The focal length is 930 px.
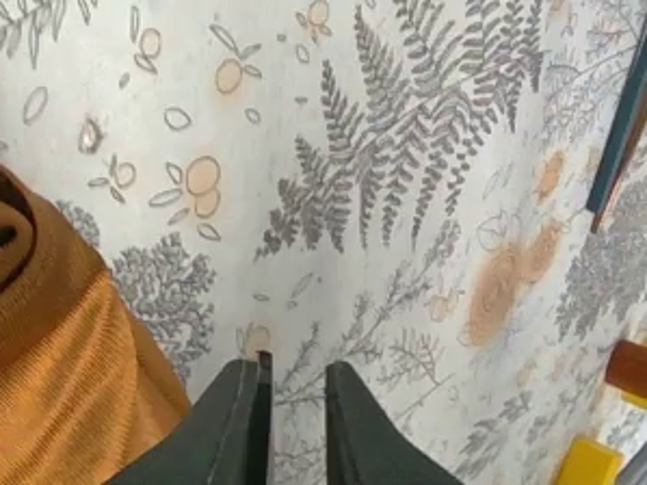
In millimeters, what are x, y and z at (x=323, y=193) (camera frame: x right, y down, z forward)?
(0, -14, 263)

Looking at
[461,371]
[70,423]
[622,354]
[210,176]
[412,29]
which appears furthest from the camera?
[622,354]

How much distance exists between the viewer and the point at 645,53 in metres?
0.42

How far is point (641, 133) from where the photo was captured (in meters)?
0.47

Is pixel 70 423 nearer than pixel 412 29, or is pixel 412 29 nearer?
pixel 70 423

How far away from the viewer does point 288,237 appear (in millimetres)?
257

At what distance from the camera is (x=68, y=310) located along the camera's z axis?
167 mm

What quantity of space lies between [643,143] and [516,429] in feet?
0.52

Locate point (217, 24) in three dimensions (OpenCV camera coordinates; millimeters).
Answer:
(-24, -49, 208)

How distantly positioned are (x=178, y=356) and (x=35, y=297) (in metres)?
0.08

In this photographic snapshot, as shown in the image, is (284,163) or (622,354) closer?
(284,163)

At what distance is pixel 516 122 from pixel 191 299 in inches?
6.56

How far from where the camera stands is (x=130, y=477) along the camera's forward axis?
9.3 cm

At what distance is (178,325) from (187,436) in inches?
5.01

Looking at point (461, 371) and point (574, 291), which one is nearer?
point (461, 371)

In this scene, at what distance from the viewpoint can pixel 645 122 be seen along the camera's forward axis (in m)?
0.44

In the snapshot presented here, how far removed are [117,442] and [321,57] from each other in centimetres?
11.1

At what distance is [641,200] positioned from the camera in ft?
1.66

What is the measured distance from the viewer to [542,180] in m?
0.39

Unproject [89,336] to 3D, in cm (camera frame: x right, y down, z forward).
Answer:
(-4.4, 1.8, 17.5)

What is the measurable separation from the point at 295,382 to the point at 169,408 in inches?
2.88

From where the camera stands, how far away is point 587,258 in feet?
1.52

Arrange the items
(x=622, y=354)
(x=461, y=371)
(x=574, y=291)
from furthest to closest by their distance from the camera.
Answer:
(x=622, y=354) → (x=574, y=291) → (x=461, y=371)
